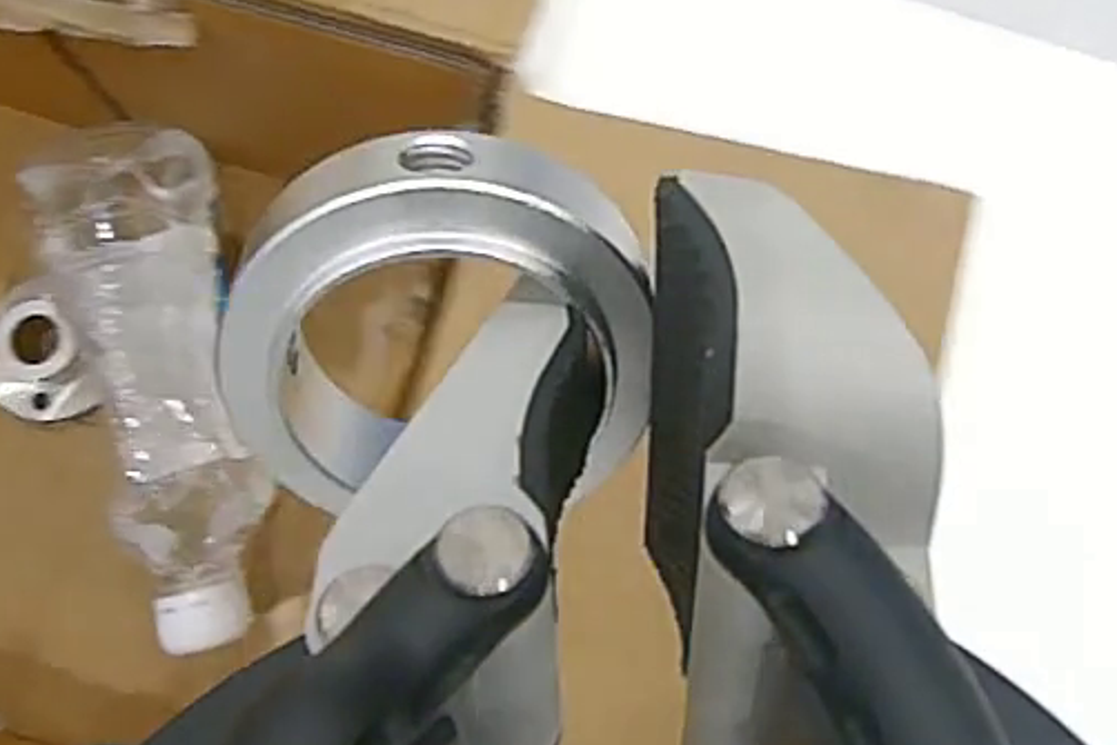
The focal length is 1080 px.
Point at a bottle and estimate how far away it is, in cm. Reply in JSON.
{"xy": [145, 363], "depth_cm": 37.0}
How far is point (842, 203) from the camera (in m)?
0.273
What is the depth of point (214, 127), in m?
0.398
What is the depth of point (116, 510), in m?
0.375
